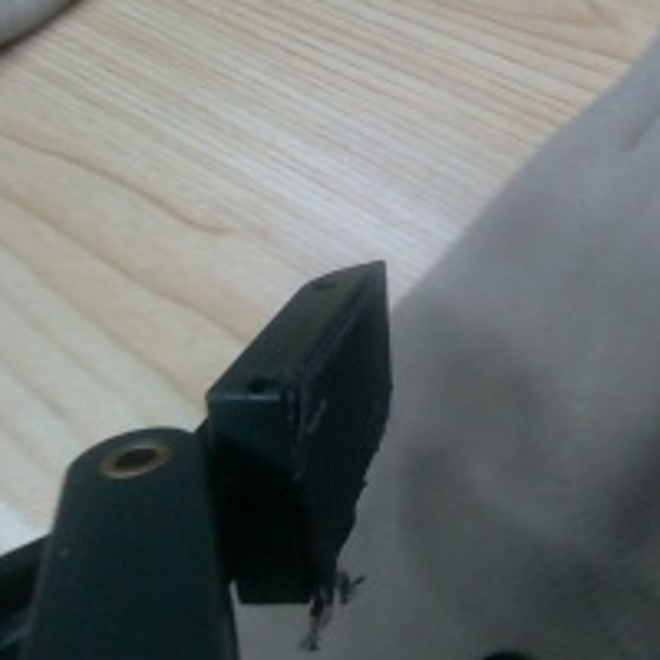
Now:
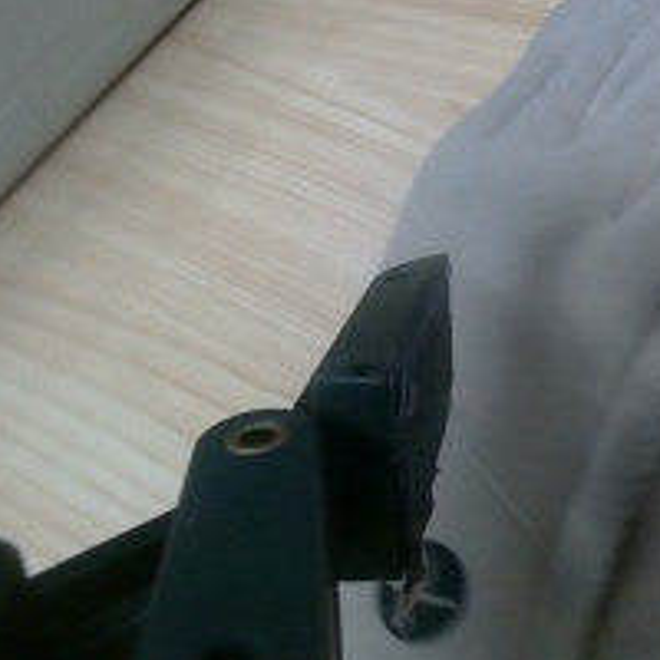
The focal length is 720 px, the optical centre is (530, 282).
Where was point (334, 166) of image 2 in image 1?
out of view
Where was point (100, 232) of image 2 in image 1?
out of view
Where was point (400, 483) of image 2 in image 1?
on the gripper
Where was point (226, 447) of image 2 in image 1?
on the gripper
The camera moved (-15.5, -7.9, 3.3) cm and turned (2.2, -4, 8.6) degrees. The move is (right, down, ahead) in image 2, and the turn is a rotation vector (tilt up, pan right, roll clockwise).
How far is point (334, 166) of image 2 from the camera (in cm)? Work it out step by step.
Same point in image 1: out of view, so can't triangulate
Estimated depth ≈ 21.2 cm
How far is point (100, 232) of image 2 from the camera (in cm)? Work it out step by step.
Same point in image 1: out of view, so can't triangulate
Estimated depth ≈ 21.1 cm
